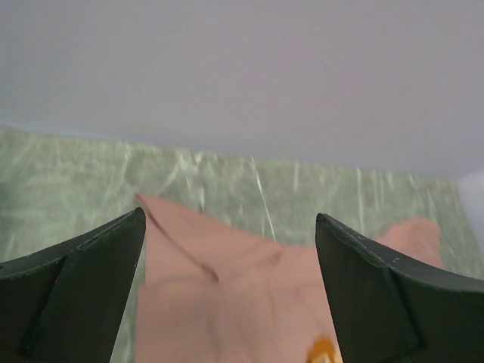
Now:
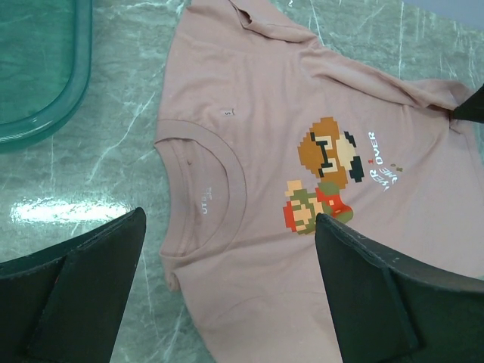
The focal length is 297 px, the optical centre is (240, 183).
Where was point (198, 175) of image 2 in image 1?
out of view
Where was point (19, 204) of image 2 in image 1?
out of view
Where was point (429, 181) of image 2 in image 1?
out of view
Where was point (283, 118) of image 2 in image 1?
out of view
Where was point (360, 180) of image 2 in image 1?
out of view
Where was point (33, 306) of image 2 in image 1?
on the gripper
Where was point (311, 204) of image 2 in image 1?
out of view
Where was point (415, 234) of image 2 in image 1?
out of view
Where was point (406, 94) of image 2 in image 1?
hidden
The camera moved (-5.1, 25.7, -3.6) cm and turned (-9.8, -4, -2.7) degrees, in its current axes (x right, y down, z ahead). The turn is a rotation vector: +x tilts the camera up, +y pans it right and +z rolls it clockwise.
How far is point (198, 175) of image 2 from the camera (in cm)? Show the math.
Match in image 1: out of view, so can't triangulate
Depth ≈ 35.9 cm
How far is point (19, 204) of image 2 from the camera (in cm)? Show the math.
Match in image 1: out of view, so can't triangulate
Depth ≈ 28.5 cm
